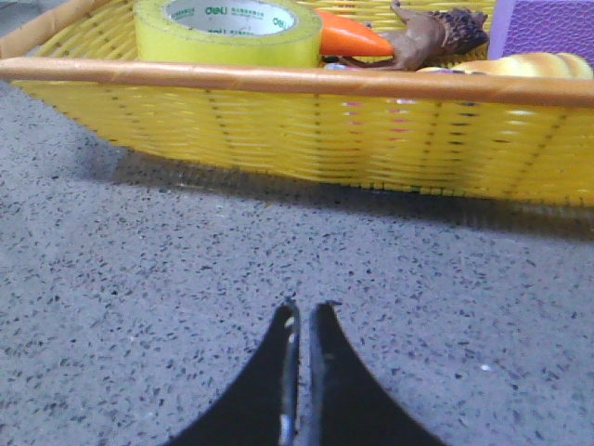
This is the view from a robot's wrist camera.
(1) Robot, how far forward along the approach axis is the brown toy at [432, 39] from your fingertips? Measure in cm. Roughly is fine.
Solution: 26
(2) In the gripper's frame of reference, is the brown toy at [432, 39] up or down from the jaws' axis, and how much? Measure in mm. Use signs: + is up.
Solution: +72
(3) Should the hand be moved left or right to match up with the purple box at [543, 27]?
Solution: right
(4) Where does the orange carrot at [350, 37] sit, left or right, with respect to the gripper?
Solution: right
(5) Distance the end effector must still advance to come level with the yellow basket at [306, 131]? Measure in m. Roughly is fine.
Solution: 0.09
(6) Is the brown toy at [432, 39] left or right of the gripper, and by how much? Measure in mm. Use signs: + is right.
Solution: +101
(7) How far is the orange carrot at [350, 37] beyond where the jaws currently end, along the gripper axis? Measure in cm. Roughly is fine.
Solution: 25
